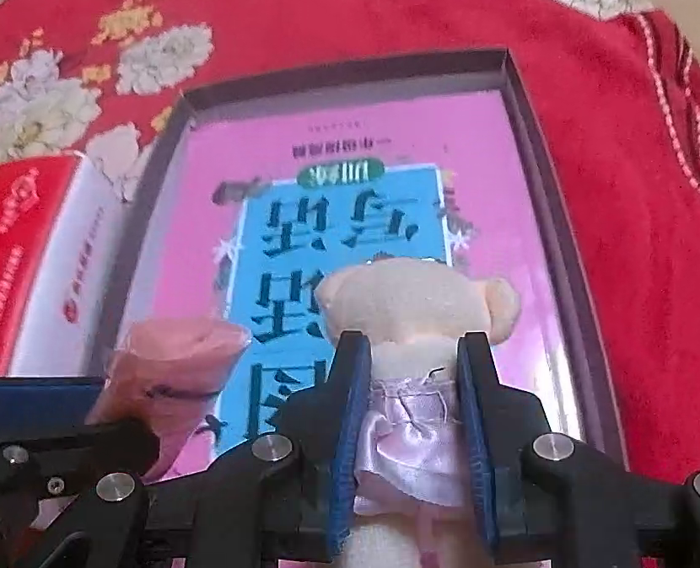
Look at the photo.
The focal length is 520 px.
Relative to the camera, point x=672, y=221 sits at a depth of two hundred thirty-two millimetres.
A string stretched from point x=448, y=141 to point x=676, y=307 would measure one hundred sixty-three millimetres.
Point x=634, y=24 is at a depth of three hundred eleven millimetres.
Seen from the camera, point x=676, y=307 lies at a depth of two hundred six millimetres.
